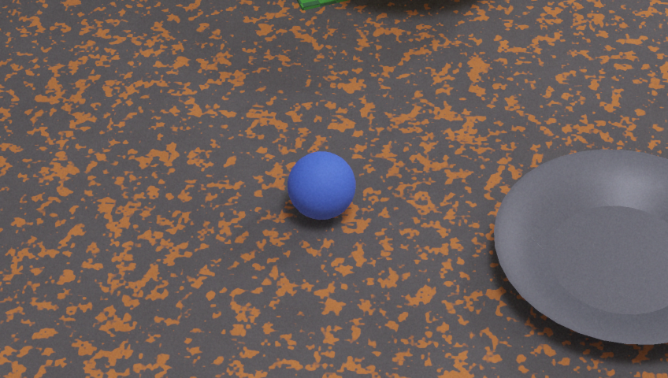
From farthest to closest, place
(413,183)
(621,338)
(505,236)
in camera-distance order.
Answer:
(413,183) > (505,236) > (621,338)

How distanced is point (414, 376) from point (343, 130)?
193mm

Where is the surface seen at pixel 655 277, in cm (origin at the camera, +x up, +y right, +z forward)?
(-5.0, 18.0, 78.0)

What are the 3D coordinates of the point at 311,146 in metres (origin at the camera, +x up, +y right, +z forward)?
(0.026, -0.014, 0.862)

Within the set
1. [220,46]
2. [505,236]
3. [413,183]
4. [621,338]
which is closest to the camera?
[621,338]

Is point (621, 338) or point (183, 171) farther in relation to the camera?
point (183, 171)

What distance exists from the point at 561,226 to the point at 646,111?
0.396 ft

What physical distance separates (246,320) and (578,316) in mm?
181

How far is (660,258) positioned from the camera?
0.790 meters

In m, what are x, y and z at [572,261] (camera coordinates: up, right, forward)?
(-0.041, 0.135, 0.789)

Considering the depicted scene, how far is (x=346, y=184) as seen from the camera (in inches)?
31.40

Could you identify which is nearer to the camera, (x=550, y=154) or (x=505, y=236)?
(x=505, y=236)

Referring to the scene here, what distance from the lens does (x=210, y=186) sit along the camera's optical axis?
0.840 meters

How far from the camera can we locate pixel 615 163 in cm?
82.6

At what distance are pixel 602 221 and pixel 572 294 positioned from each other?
59 mm

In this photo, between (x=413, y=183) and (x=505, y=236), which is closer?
(x=505, y=236)

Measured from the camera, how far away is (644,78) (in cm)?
90.2

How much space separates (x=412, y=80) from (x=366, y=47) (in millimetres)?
44

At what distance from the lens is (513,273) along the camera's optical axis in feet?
2.512

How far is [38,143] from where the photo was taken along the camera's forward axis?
0.868m

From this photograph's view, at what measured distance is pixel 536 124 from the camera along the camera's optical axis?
2.867ft

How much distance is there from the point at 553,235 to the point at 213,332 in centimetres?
20.3

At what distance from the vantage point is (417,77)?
0.906m
